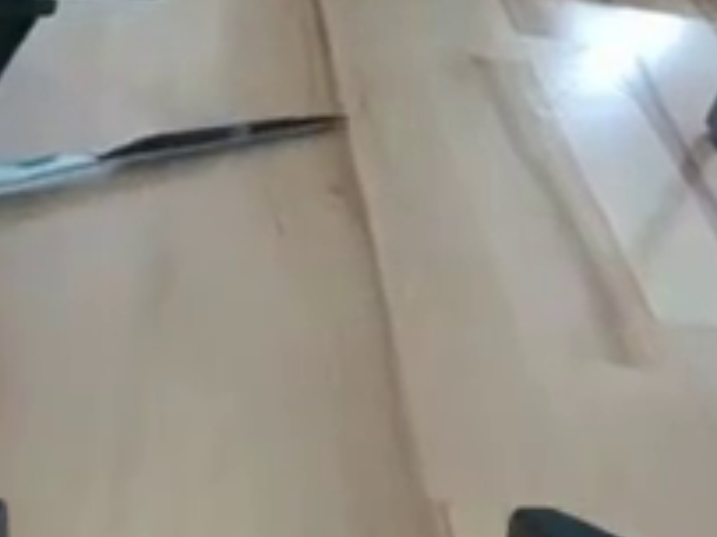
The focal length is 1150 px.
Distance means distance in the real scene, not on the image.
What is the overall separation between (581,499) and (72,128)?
0.684 feet

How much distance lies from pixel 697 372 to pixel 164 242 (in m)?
0.17

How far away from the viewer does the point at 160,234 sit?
359 mm

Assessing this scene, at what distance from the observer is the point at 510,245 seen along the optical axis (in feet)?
1.33

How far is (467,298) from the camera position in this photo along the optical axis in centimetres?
37.5

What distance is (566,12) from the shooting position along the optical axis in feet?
1.94

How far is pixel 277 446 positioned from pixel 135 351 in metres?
0.05

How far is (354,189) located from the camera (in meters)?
0.41

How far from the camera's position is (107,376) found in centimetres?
30.1

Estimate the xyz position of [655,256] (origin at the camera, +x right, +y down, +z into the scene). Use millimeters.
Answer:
(102, -3, 427)

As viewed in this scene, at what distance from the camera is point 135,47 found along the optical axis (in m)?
0.45

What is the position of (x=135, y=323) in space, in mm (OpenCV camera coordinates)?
(-64, 16, 321)

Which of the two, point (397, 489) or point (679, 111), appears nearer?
point (397, 489)

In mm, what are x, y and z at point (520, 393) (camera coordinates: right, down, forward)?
(46, 37, 344)

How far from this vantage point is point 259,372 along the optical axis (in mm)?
319

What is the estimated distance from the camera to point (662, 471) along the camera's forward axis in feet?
1.09

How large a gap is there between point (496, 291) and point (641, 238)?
7.8 centimetres

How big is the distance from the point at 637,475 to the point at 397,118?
18.6 centimetres

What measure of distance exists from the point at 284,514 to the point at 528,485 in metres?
0.07
